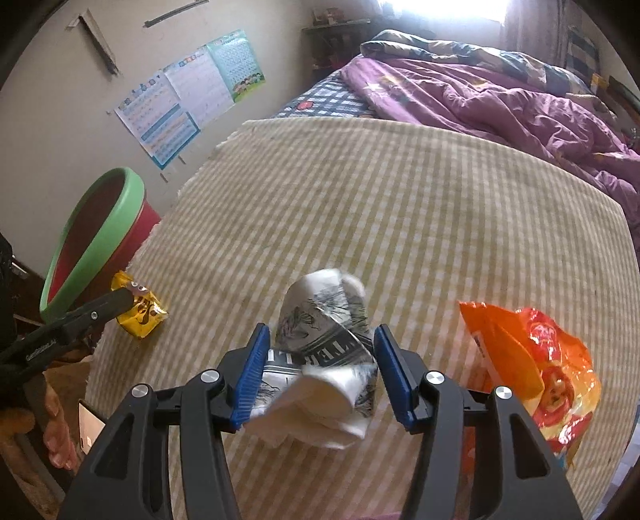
Input: Is point (295, 90) more remote from the camera than point (229, 388)?
Output: Yes.
Input: Find the depth of point (149, 357).
Output: 16.4 centimeters.
Input: Range to point (389, 347)?
Output: 9.8 centimeters.
Input: Give me the depth of point (131, 179).
Output: 22.3 centimeters.
Input: Please tell me the depth of point (449, 365) as seen from the camera.
Output: 11.9 centimeters.
Input: Could you tell me how far apart point (131, 179) and point (229, 388) really are?
Output: 29.6 centimeters.
Input: Please compute the straight-line distance between point (518, 284) and point (449, 365).
Output: 7.6 centimeters.
Input: For the log: distance between point (149, 357) and point (389, 347)?
Output: 19.2 centimeters.
